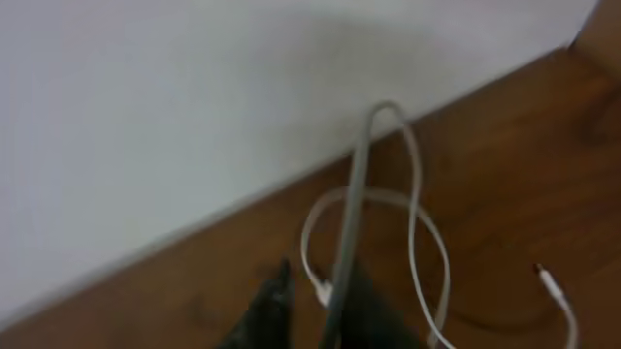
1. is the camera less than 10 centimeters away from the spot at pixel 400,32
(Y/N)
N
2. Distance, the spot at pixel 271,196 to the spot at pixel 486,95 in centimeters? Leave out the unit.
25.3
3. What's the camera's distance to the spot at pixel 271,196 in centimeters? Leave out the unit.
33.2
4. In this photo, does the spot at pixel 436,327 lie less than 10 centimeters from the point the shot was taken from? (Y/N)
N
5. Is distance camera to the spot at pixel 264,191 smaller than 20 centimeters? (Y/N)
N
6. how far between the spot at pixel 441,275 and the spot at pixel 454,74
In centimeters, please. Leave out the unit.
19.0
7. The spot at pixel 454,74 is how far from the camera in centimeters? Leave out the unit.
30.4
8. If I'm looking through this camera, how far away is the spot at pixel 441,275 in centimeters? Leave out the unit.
26.3
